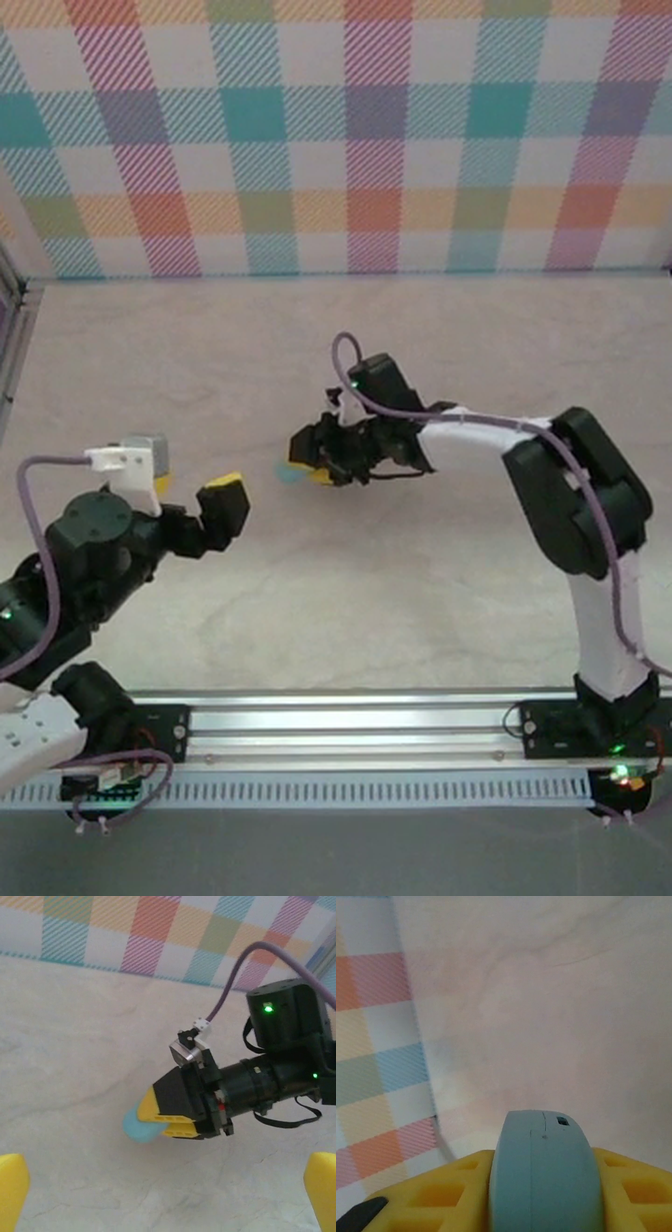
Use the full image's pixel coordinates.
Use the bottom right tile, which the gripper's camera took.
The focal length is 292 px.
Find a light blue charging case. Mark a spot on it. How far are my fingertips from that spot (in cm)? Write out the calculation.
Where the fingertips would meet: pixel (541, 1164), depth ≈ 9.3 cm
Light blue charging case: pixel (544, 1173), depth ≈ 6.8 cm
Forward = object depth - fingertip depth = 6.8 - 9.3 = -2.5 cm
Right of the fingertips ≈ 0.0 cm
Down from the fingertips ≈ -0.8 cm
Distance = √(forward² + right² + down²) = √((-2.5)² + 0.0² + (-0.8)²) = 2.6 cm
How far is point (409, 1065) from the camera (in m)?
0.589
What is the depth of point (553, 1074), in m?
0.185
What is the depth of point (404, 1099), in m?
0.602
